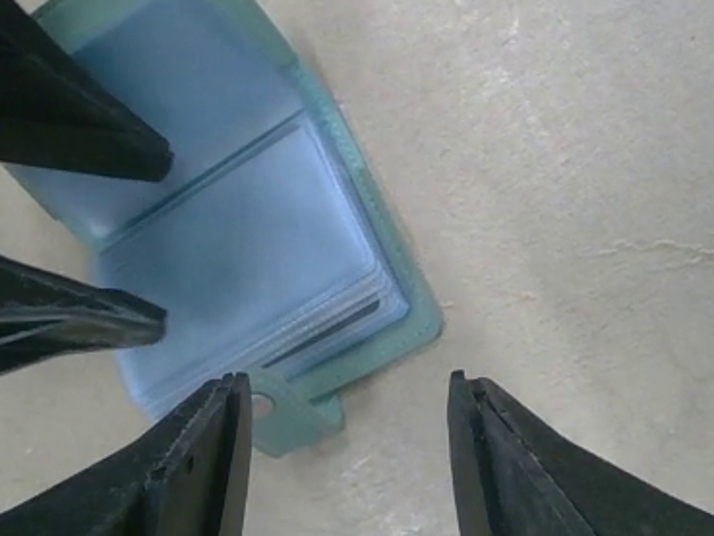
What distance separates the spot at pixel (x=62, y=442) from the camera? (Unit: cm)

approximately 30.6 cm

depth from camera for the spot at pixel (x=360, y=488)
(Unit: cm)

approximately 26.0 cm

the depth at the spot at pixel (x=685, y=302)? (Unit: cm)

approximately 22.7 cm

